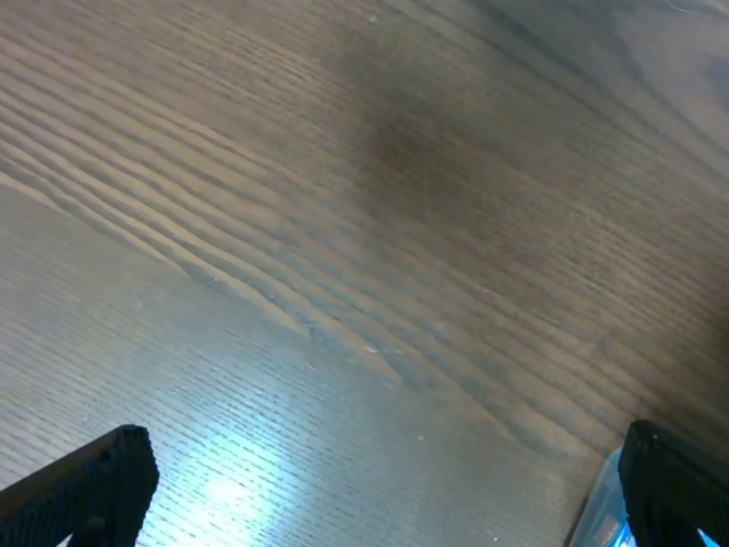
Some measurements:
Query: Measure the spot at pixel x=187, y=28 to the spot at pixel x=337, y=210, straight line. Give it in cm. Just the number.
Result: 14.1
Query: What's the depth to the spot at pixel x=337, y=210? Give it in cm. Just the number.
Result: 28.8
Query: So how far away from us is the spot at pixel x=187, y=28 in this picture? Give it in cm. Just the number.
Result: 29.2
Query: From where this photo was taken, how far away is the spot at pixel x=306, y=245? Give it in cm. Just the number.
Result: 28.7
Query: Work out how far the spot at pixel x=602, y=335 is from the camera's viewpoint. Give it in cm. Just the number.
Result: 28.6
Query: The spot at pixel x=459, y=181 to the spot at pixel x=114, y=366, how far? Give it in cm. Just the number.
Result: 22.6
Query: Give me the range from the camera to the spot at pixel x=114, y=366. Give it in cm. Just the number.
Result: 28.3
Query: Is it more than 20 centimetres from the camera to the spot at pixel x=257, y=348? Return a boolean.
Result: True
